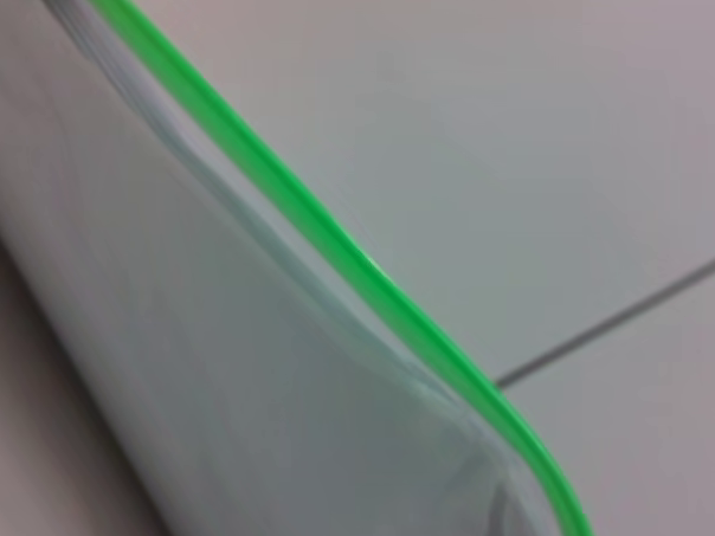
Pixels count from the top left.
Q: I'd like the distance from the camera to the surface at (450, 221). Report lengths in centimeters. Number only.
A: 37.9
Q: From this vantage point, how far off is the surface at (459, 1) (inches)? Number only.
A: 15.3
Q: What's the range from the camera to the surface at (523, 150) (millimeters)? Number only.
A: 380
